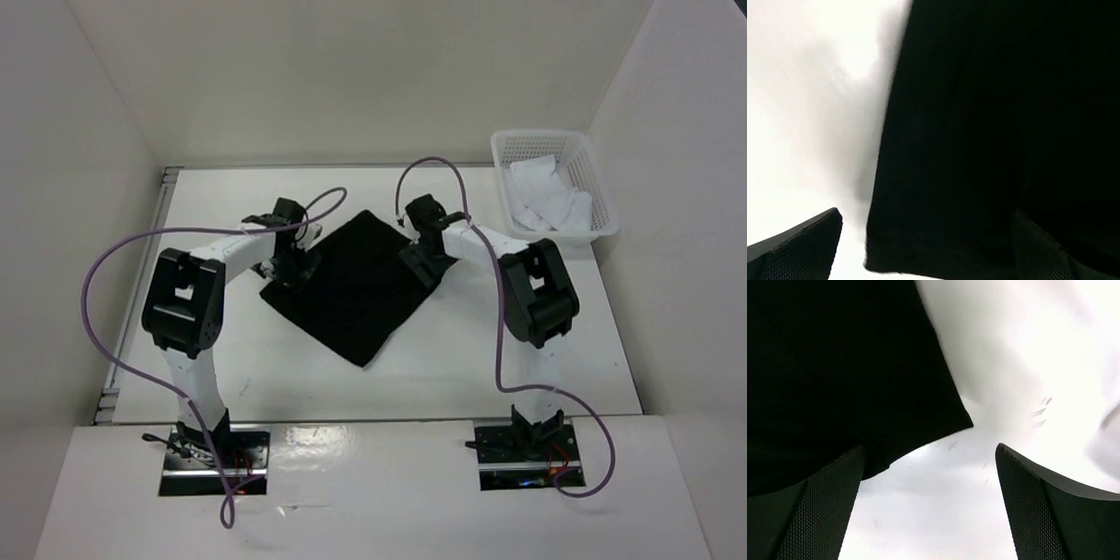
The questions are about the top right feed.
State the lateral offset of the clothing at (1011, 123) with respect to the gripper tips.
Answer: Best guess: 1.5 in to the right.
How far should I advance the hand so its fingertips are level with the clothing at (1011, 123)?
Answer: Roughly 0.6 in.
